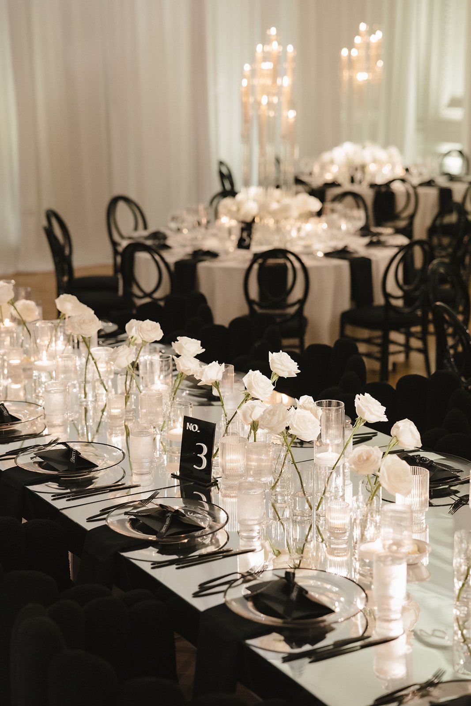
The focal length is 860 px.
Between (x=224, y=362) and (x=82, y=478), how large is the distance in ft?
5.84

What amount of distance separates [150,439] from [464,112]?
437 inches

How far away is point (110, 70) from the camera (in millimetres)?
11234

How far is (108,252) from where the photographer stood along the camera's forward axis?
11688 millimetres

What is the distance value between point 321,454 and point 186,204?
1005 centimetres

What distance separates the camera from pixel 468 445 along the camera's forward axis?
2680mm

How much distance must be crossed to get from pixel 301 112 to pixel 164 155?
2.60 m

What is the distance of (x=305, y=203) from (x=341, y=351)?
3672mm

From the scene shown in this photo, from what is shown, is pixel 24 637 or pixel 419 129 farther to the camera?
pixel 419 129

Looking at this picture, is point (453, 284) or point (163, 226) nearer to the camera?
point (453, 284)

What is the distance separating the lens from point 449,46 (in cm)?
1292

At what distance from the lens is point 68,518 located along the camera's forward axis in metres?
2.22

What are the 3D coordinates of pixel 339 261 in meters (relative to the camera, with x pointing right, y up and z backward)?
(0.75, 0.66, -6.24)

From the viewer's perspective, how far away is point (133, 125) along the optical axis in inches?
453

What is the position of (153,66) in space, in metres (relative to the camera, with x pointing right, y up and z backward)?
(-1.09, 3.83, -11.52)

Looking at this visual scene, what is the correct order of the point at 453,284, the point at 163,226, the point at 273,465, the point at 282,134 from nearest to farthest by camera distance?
the point at 273,465 → the point at 453,284 → the point at 282,134 → the point at 163,226

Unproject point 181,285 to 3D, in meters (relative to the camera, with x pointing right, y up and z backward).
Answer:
(-0.40, 0.50, -6.38)

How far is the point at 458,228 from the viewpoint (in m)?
8.16

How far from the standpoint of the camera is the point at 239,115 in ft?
40.3

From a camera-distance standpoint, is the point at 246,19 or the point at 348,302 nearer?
the point at 348,302

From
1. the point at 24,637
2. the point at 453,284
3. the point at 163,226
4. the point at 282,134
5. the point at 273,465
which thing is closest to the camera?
the point at 24,637

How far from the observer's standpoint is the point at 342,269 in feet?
20.4

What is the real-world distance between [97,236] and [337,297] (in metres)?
6.03
